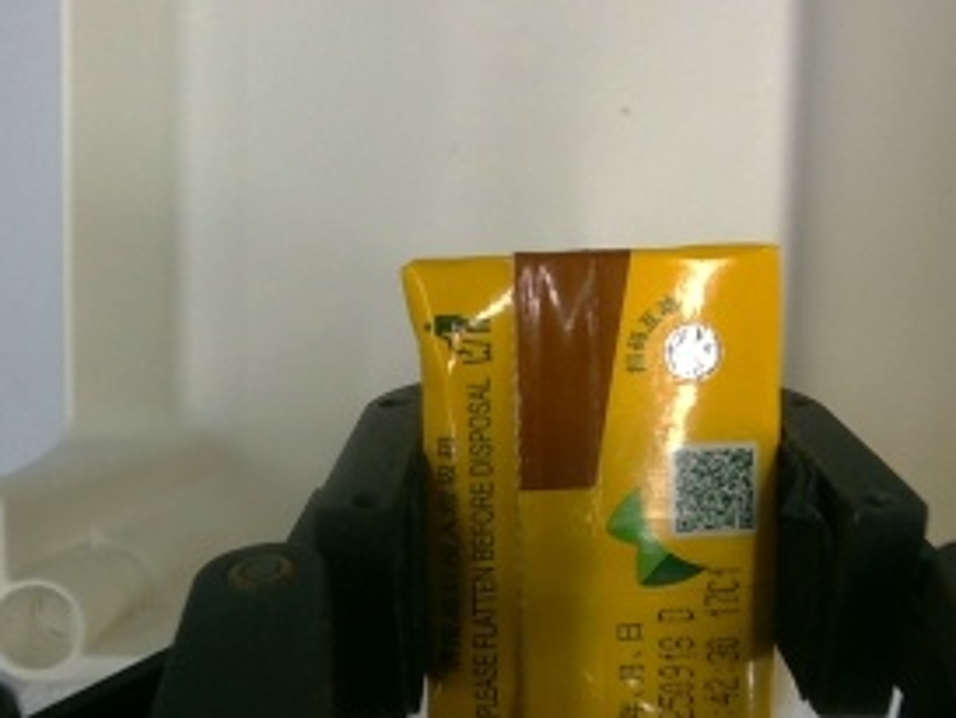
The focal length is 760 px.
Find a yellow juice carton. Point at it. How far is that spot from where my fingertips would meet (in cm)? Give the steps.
Where the fingertips would meet: at (604, 464), depth ≈ 11.2 cm
Yellow juice carton: at (600, 351), depth ≈ 8.0 cm
Forward = object depth - fingertip depth = 8.0 - 11.2 = -3.2 cm
Right of the fingertips ≈ -0.3 cm
Down from the fingertips ≈ -1.4 cm
Total distance = √(forward² + right² + down²) = √((-3.2)² + (-0.3)² + (-1.4)²) = 3.5 cm
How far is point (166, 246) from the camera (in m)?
0.210
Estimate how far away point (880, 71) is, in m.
0.203
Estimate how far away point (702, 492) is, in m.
0.083
